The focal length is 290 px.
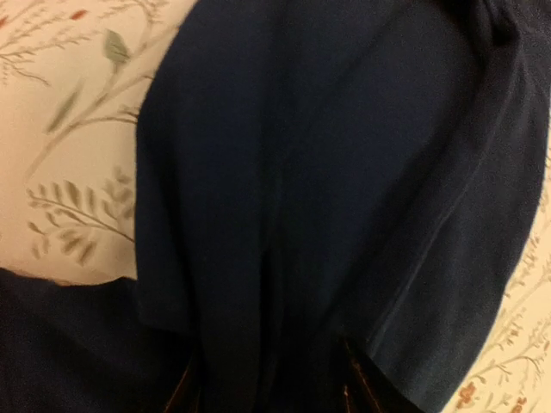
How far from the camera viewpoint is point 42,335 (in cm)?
8.3

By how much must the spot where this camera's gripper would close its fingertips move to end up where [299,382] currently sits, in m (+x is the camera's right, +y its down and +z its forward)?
(0.010, 0.015, 0.002)

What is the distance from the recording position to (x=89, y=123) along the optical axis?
3.93 inches

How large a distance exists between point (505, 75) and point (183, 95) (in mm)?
179

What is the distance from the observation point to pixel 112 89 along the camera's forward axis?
4.06 inches

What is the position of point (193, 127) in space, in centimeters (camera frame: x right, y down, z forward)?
(-2.8, -2.7, 10.0)

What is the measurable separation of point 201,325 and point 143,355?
2.7 centimetres

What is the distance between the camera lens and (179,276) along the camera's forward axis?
95 millimetres

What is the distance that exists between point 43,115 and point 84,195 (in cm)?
4.4

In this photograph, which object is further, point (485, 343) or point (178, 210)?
point (485, 343)

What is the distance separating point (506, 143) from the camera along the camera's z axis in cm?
13.0

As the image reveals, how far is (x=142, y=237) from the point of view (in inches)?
3.66

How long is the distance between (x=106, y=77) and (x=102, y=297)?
8.9cm

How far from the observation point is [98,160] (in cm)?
9.9

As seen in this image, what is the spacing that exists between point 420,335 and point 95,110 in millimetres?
165

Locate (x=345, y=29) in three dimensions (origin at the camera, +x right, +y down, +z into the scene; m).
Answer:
(0.035, -0.083, 0.122)

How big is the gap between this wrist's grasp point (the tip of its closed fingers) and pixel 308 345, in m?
0.01

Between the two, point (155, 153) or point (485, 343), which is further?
point (485, 343)

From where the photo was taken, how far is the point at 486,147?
125mm

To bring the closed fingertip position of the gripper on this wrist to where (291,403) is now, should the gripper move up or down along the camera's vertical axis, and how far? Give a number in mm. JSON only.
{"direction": "down", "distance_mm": 24}

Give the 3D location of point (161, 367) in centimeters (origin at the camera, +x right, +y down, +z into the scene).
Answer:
(-4.0, 6.0, 9.0)

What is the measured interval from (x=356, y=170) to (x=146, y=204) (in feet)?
0.26

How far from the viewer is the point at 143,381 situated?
0.287ft

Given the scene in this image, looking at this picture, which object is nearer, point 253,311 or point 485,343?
point 253,311

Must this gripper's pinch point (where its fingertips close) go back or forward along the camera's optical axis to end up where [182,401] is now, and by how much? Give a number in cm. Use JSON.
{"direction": "back", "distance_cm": 3.1}
